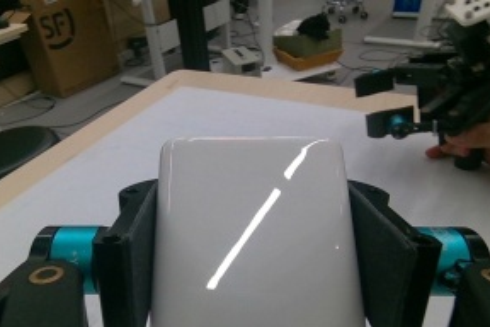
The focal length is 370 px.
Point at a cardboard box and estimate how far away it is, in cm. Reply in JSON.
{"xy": [67, 40], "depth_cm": 236.3}
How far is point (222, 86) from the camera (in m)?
0.660
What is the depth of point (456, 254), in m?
0.069
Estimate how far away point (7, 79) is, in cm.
236.1
